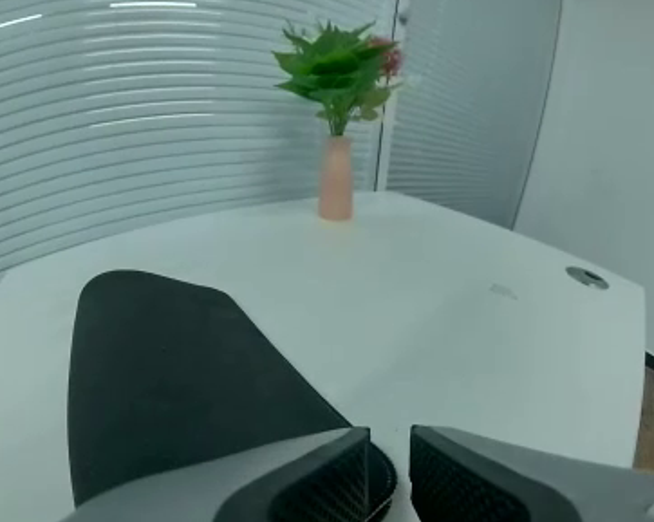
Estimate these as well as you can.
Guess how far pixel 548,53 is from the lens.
approximately 93.0 cm
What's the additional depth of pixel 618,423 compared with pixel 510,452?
approximately 4.1 cm
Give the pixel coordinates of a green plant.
335,71
